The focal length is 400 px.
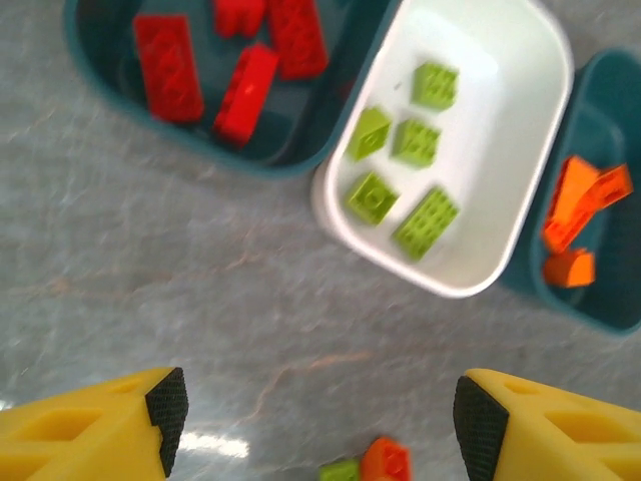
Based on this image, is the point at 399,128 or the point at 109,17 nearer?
the point at 109,17

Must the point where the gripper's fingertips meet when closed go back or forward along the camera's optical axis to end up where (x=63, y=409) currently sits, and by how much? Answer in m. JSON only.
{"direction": "back", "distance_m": 0.024}

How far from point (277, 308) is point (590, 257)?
307 millimetres

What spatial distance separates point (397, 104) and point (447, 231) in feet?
0.400

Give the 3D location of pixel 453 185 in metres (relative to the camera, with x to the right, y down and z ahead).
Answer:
(0.127, -0.051, 0.362)

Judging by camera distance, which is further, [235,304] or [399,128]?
[399,128]

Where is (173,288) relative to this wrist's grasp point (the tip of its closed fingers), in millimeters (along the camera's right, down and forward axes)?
(-103, -1, 187)

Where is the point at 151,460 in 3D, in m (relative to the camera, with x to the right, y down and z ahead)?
(-0.032, 0.043, 0.076)

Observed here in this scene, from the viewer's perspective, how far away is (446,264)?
343 millimetres

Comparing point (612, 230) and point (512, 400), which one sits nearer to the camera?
point (512, 400)

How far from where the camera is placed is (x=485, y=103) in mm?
375

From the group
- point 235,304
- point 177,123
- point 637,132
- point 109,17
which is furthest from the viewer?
point 637,132

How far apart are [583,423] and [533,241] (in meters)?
0.275

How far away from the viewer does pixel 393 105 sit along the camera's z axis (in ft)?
1.114

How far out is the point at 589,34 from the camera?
0.430 metres

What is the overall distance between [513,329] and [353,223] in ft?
0.681

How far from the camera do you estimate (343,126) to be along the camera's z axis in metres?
0.255

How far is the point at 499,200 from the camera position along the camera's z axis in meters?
0.335

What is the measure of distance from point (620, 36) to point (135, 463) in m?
0.602

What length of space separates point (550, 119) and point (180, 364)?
1.167 feet

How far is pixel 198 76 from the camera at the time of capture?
283 mm

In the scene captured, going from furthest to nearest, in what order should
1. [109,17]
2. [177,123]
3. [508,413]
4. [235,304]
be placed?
[235,304] → [177,123] → [109,17] → [508,413]

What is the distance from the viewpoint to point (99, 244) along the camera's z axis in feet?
0.867

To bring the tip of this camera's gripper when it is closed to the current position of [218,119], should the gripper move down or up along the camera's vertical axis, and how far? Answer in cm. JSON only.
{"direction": "up", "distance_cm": 11.7}

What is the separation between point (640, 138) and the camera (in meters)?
0.404

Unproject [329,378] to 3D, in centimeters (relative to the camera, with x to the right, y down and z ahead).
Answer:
(1.1, 11.2, 32.3)

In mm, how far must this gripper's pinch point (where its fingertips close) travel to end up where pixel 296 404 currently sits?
240
